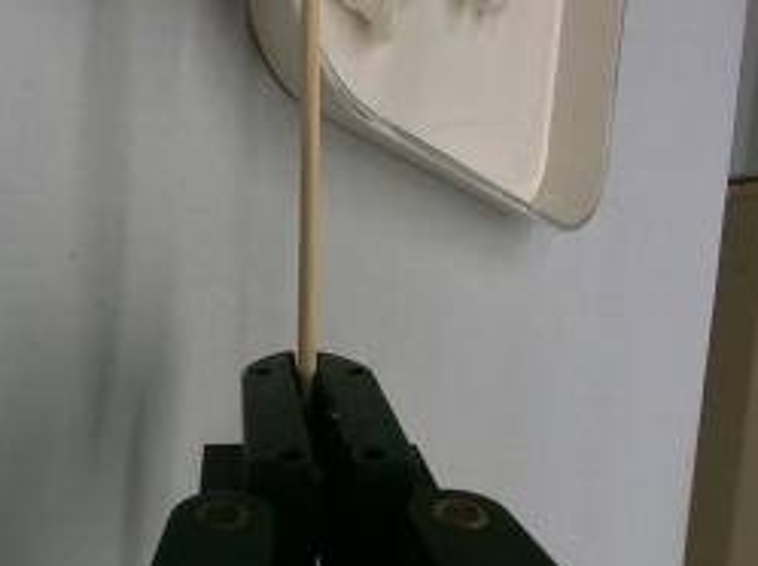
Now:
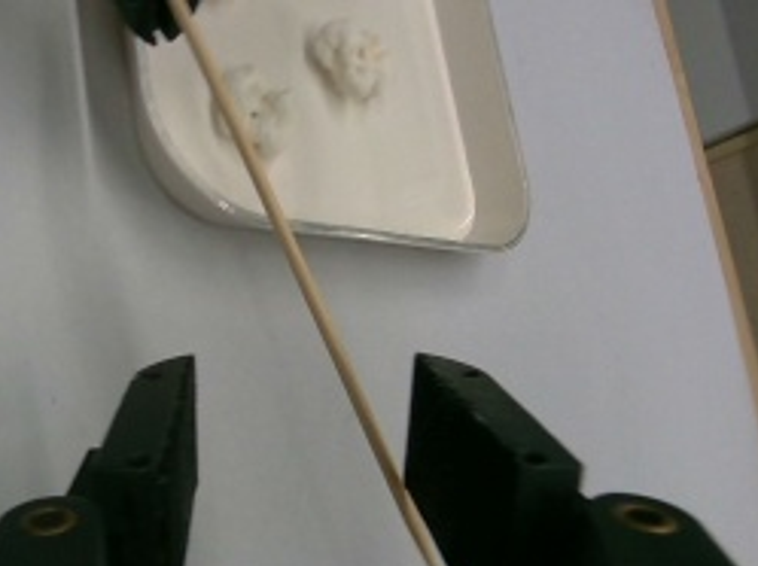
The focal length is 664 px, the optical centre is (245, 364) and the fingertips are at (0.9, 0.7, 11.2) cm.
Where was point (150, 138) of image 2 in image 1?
out of view
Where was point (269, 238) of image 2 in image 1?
[348, 139]
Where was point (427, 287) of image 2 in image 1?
[477, 246]
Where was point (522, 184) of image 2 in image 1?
[601, 165]
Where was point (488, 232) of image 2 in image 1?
[557, 206]
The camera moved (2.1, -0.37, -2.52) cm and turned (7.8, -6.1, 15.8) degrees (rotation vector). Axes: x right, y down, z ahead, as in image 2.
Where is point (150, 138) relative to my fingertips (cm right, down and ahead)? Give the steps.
In image 1: out of view, so can't triangulate
Depth ≈ 14.7 cm
Right of the camera = (x − centre x) × depth / focal length = (150 − 245) × 14.7 / 664 = -2.1 cm
Down from the camera = (y − centre y) × depth / focal length = (138 − 364) × 14.7 / 664 = -5.0 cm
Offset = (right, down, depth) − fingertips = (-2.1, -5.0, 14.7) − (0.9, 0.7, 11.2) = (-3.0, -5.7, 3.5) cm
Between the fingers? no
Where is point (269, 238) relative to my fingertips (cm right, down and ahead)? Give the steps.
In image 1: (348, 139)
Lens distortion: small
With the camera's turn undone = (348, 139) rotated by (-7.8, 6.1, -15.8) degrees = (363, 204)
Parallax in x = 363 − 269 = 94 px
Pixels from centre = 363 − 245 = 118 px
Depth = (focal length × move right − pixels from centre × move ahead) / parallax = (664 × 2.1 − 118 × (-2.52)) / 94 = (1394.4 − (-297.36)) / 94 = 1691.76 / 94 = 18.0 cm
Right of the camera = (x − centre x) × depth / focal length = (269 − 245) × 18.0 / 664 = 0.7 cm
Down from the camera = (y − centre y) × depth / focal length = (238 − 364) × 18.0 / 664 = -3.4 cm
Offset = (right, down, depth) − fingertips = (0.7, -3.4, 18.0) − (0.9, 0.7, 11.2) = (-0.2, -4.1, 6.8) cm
Between the fingers? no
